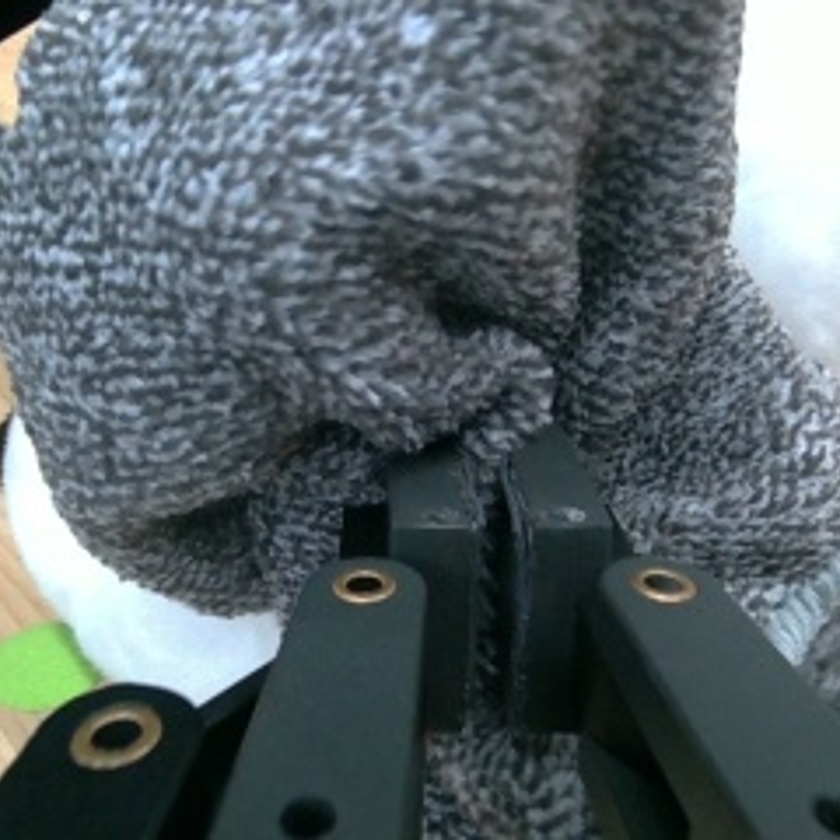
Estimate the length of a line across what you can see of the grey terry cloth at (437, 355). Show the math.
Actual size ≈ 9.4 cm
Endpoints: (8, 355), (796, 355)
Size in pixels = 796 − 8 = 788 px
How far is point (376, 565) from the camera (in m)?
0.075
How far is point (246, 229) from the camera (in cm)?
6.8
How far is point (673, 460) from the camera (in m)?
0.101
